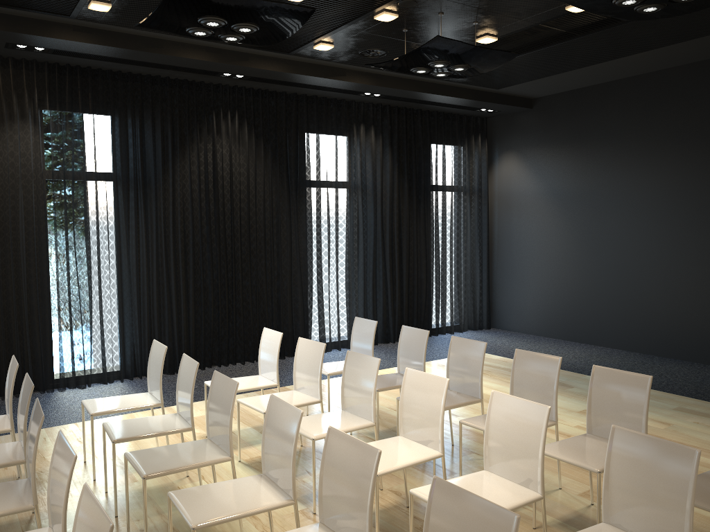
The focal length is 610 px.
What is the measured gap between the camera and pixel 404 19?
19.0ft

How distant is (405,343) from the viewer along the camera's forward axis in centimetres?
525

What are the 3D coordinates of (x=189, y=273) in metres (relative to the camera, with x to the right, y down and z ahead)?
(-1.96, 0.09, 7.30)

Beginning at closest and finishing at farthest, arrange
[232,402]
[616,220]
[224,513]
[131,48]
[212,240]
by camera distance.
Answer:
1. [224,513]
2. [232,402]
3. [131,48]
4. [212,240]
5. [616,220]

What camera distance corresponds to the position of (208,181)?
24.1 ft

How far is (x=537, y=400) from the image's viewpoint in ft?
13.3

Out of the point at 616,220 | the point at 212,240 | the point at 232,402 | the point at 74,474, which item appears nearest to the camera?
the point at 232,402

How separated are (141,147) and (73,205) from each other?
38.5 inches

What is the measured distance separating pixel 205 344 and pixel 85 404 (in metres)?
3.13

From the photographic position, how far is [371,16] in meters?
5.71

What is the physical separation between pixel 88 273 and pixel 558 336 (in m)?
6.58

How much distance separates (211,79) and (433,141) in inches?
141

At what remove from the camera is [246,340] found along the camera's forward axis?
782 cm

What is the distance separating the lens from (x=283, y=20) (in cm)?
466

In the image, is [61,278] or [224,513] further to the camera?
[61,278]

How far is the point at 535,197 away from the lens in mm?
9503

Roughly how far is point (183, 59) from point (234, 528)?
16.0 feet

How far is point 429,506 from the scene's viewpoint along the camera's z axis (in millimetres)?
2076

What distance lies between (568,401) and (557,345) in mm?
2939

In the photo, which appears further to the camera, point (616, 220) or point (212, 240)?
point (616, 220)

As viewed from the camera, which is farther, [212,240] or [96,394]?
[212,240]

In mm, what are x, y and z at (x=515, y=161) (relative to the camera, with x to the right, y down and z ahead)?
(2558, -1674, 9800)

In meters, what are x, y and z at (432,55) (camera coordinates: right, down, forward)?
(0.71, -1.93, 5.61)
